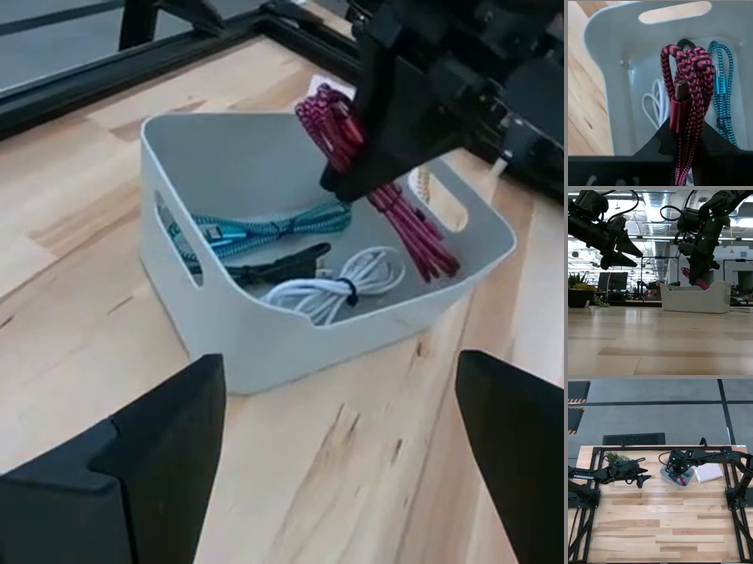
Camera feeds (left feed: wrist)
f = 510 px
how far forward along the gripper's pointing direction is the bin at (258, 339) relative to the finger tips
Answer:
104 mm
